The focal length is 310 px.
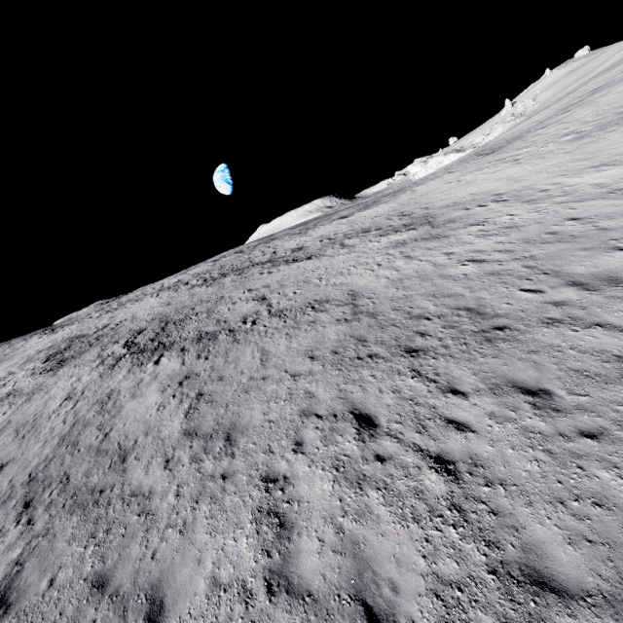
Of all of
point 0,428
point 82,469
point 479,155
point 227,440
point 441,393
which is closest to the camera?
point 441,393

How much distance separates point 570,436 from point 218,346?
14264mm

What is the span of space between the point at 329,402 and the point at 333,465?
2.23 meters

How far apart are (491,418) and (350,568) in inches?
173

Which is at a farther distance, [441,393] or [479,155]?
[479,155]

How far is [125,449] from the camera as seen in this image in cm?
1077

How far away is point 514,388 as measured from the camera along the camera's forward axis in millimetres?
7746

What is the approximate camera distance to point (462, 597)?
15.6ft

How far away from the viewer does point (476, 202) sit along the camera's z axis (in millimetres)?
22062

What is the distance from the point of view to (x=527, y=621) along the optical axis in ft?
14.2

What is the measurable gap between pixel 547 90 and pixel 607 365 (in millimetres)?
96218

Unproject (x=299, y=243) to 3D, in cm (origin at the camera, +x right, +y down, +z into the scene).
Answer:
(-148, -824, 3794)

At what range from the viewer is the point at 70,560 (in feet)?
24.4

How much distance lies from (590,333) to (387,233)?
1754 cm

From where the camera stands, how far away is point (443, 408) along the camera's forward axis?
795 cm

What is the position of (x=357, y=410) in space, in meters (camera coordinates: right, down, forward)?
(1.31, 2.81, 8.85)

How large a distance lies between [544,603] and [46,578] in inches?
396

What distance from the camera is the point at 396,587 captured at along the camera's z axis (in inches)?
201

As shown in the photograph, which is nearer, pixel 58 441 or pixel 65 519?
pixel 65 519

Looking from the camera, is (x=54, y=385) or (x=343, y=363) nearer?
(x=343, y=363)

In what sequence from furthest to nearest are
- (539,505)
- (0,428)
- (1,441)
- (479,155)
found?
(479,155), (0,428), (1,441), (539,505)

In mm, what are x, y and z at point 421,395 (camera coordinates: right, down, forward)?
(3013, 2317, 8570)

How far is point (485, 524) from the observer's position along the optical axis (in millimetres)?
5473
